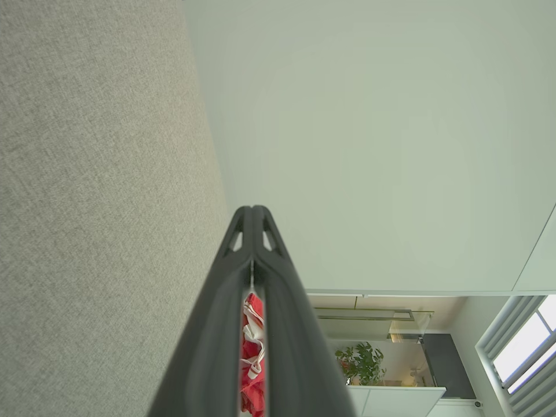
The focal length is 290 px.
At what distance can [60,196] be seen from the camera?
0.514 feet

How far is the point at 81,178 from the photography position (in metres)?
0.173

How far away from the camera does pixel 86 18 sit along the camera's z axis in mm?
175

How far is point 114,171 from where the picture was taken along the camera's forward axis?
0.679 ft

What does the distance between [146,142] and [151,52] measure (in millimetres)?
95

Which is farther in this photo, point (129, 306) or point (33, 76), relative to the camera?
point (129, 306)

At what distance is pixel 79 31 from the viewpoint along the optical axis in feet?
0.555

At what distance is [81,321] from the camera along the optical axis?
0.173 m

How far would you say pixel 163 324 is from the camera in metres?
0.288

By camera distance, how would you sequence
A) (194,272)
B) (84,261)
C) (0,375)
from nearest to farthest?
(0,375) < (84,261) < (194,272)

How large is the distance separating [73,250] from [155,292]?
12.1cm

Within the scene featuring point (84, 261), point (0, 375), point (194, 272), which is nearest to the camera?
point (0, 375)

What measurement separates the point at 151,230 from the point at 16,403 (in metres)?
0.158

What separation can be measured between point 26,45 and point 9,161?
6.6 cm

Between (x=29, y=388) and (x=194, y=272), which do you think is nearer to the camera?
(x=29, y=388)

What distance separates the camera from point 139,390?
24.3 centimetres

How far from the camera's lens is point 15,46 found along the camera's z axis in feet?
0.416

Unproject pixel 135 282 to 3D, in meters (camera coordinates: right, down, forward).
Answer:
(-0.124, 0.065, 0.236)

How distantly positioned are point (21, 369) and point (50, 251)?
2.51 inches

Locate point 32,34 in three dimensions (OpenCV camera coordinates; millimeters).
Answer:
(-136, -98, 136)

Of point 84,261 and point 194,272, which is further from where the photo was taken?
point 194,272

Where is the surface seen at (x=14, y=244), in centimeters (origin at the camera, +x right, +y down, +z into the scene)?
(-13.7, 1.9, 13.0)

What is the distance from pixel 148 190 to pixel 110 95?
91mm
